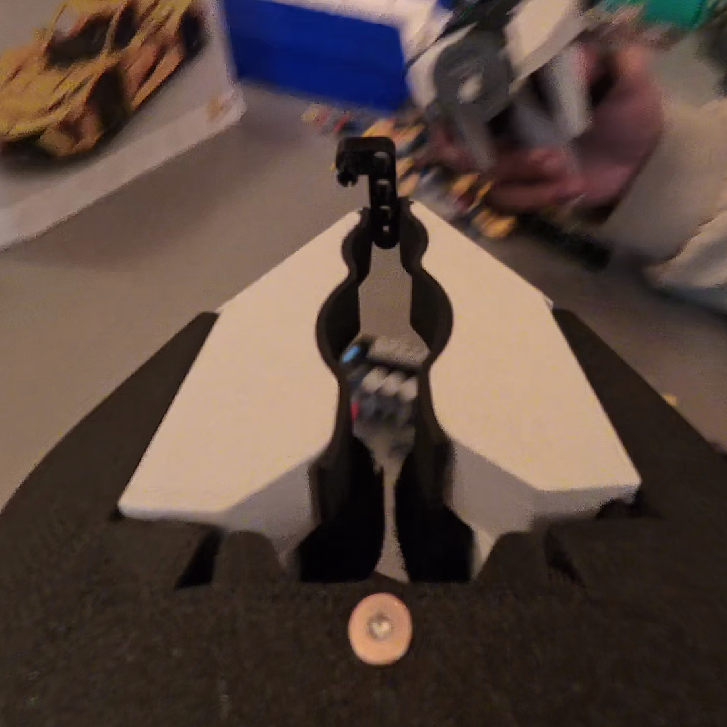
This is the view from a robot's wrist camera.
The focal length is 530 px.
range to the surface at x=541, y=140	23.2cm
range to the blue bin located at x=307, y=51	50.0cm
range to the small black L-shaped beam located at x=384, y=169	12.4cm
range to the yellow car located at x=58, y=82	30.4cm
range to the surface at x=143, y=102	37.0cm
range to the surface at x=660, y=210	30.5cm
